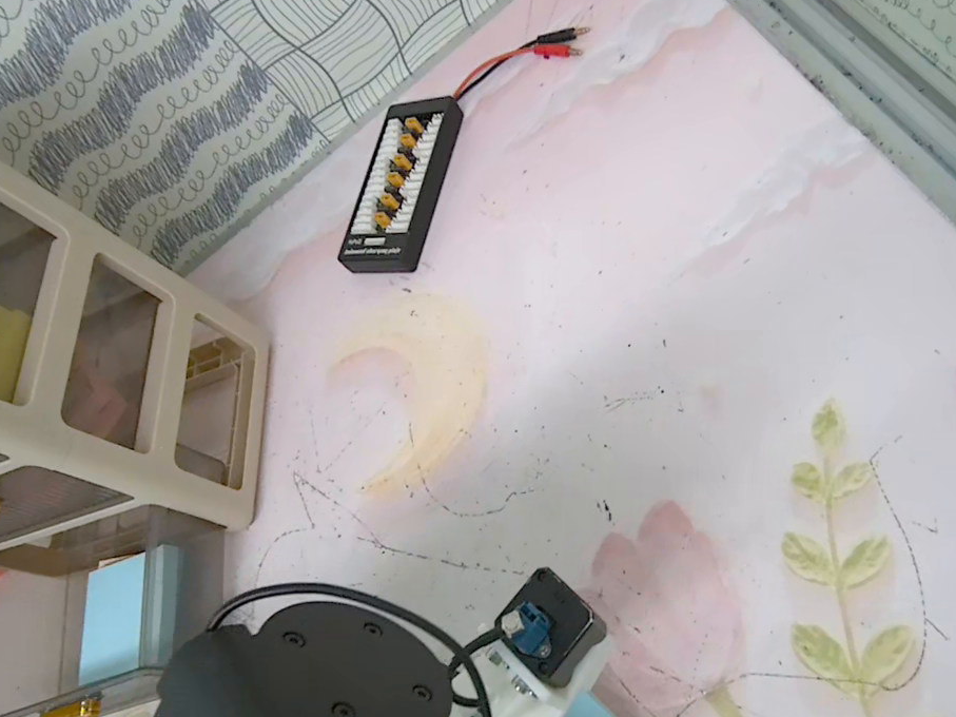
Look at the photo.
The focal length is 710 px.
Operator: Say the depth of the black connector board at pixel (422, 124). Tell me briefly.
Robot: 58.0 centimetres, roughly.
Operator: How long is the black connector board at pixel (422, 124) in reality? Tell me briefly.
Robot: Around 14.6 centimetres long.
